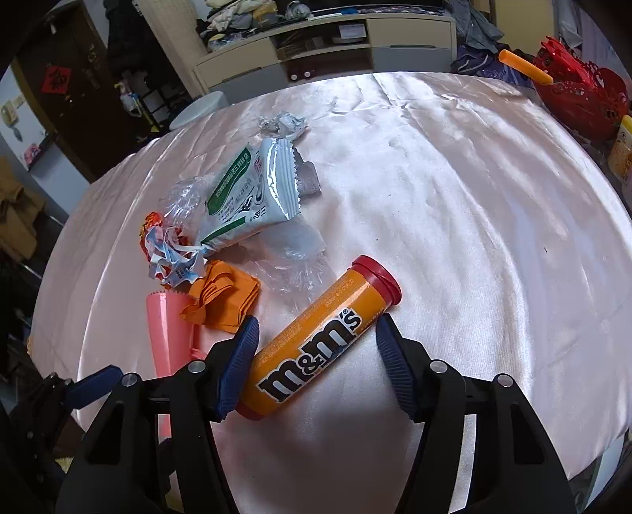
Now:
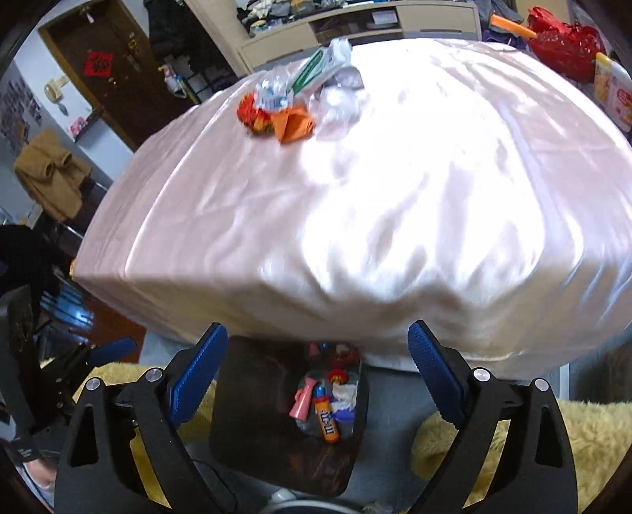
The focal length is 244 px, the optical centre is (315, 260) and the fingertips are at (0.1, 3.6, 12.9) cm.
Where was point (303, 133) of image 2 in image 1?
[235, 320]
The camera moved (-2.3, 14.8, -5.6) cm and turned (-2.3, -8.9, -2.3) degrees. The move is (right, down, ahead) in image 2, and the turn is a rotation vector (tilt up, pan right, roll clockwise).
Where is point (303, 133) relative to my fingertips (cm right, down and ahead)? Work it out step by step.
Match in image 1: (235, 320)
Lens distortion: too large to triangulate
Depth ≈ 19.7 cm
Right of the camera ≈ -1.0 cm
Down from the camera ≈ -11.4 cm
From the fingertips = (right, down, depth) - fingertips = (-1.0, -11.4, 19.7) - (0.1, 3.6, 12.9) = (-1.1, -15.0, 6.8) cm
Is that point where the fingertips would close? no
